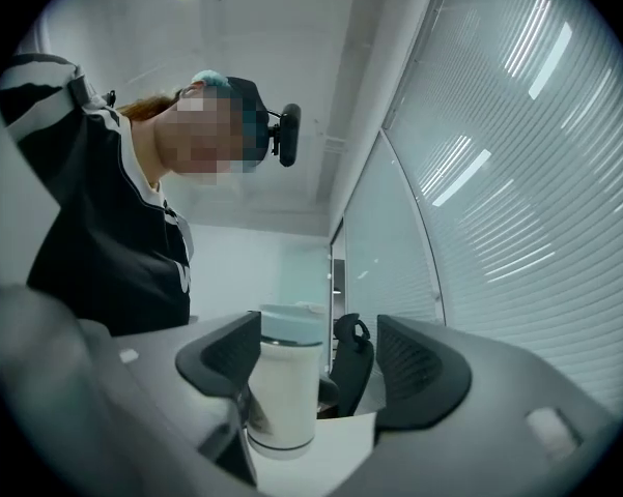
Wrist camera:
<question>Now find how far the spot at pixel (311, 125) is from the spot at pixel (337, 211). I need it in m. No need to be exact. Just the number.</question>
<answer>1.28</answer>
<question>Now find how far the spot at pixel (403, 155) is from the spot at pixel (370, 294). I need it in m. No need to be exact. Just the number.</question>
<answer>0.90</answer>
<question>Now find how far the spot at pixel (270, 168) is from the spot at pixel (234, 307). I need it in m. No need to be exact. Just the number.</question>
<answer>2.39</answer>
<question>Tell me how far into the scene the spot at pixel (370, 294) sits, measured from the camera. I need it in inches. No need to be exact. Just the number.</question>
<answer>41</answer>
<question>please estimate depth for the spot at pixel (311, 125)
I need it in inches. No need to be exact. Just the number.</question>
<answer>72</answer>
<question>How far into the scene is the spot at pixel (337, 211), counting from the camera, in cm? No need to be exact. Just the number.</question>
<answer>223</answer>
